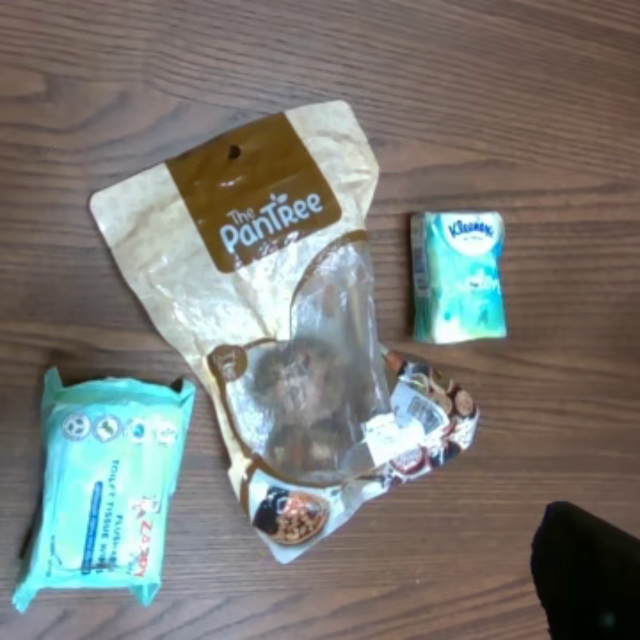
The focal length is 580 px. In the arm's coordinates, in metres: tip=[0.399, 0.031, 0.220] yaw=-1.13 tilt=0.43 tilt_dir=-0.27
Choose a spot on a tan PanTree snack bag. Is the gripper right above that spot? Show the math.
Tan PanTree snack bag: pixel (233, 232)
Going straight down, the gripper lands at: (136, 329)
Offset right in the picture ≈ 0.046 m
Offset up in the picture ≈ 0.052 m
Picture right, in the arm's axes = (cos(yaw), sin(yaw)) = (cos(-1.13), sin(-1.13)) = (0.427, -0.904)
Picture up, in the arm's axes = (-sin(yaw), cos(yaw)) = (0.904, 0.427)
Move = offset right · picture right + offset up · picture up = 0.046 · (0.427, -0.904) + 0.052 · (0.904, 0.427) = (0.067, -0.019) m
New position = tip + move = (0.399, 0.031) + (0.067, -0.019) = (0.466, 0.012) m
Distance to move = √(0.067² + (-0.019)²) = 0.070 m
Lined up (within 0.02 m)? 0.070 ≥ 0.02, so no
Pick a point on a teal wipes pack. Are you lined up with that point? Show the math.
Teal wipes pack: pixel (116, 420)
Going straight down, the gripper lands at: (136, 329)
Offset right in the picture ≈ -0.012 m
Offset up in the picture ≈ -0.043 m
Picture right, in the arm's axes = (cos(yaw), sin(yaw)) = (cos(-1.13), sin(-1.13)) = (0.427, -0.904)
Picture up, in the arm's axes = (-sin(yaw), cos(yaw)) = (0.904, 0.427)
Move = offset right · picture right + offset up · picture up = -0.012 · (0.427, -0.904) + (-0.043) · (0.904, 0.427) = (-0.044, -0.008) m
New position = tip + move = (0.399, 0.031) + (-0.044, -0.008) = (0.355, 0.023) m
Distance to move = √((-0.044)² + (-0.008)²) = 0.045 m
Lined up (within 0.02 m)? 0.045 ≥ 0.02, so no
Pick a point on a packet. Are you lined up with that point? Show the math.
Packet: pixel (456, 239)
Going straight down, the gripper lands at: (136, 329)
Offset right in the picture ≈ 0.174 m
Offset up in the picture ≈ 0.050 m
Picture right, in the arm's axes = (cos(yaw), sin(yaw)) = (cos(-1.13), sin(-1.13)) = (0.427, -0.904)
Picture up, in the arm's axes = (-sin(yaw), cos(yaw)) = (0.904, 0.427)
Move = offset right · picture right + offset up · picture up = 0.174 · (0.427, -0.904) + 0.050 · (0.904, 0.427) = (0.119, -0.136) m
New position = tip + move = (0.399, 0.031) + (0.119, -0.136) = (0.518, -0.105) m
Distance to move = √(0.119² + (-0.136)²) = 0.181 m
Lined up (within 0.02 m)? 0.181 ≥ 0.02, so no
